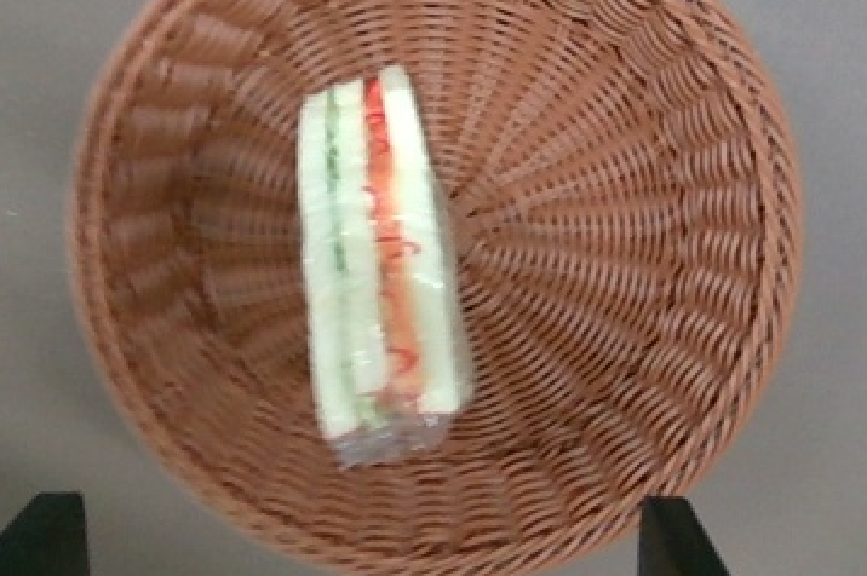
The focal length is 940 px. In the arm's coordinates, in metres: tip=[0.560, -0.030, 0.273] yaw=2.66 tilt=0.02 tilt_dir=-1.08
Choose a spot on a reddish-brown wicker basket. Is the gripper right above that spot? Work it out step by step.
Reddish-brown wicker basket: at (609, 134)
Where the gripper would land: (410, 283)
Gap right in the picture ≈ 0.083 m
Gap up in the picture ≈ 0.044 m
Picture right, in the arm's axes = (cos(yaw), sin(yaw)) = (cos(2.66), sin(2.66)) = (-0.886, 0.463)
Picture up, in the arm's axes = (-sin(yaw), cos(yaw)) = (-0.463, -0.886)
Move = gap right · picture right + gap up · picture up = 0.083 · (-0.886, 0.463) + 0.044 · (-0.463, -0.886) = (-0.094, -0.001) m
Goal = tip + move = (0.560, -0.030) + (-0.094, -0.001) = (0.466, -0.031) m
Distance to move = √((-0.094)² + (-0.001)²) = 0.094 m
Lined up (within 0.02 m)? 0.094 ≥ 0.02, so no
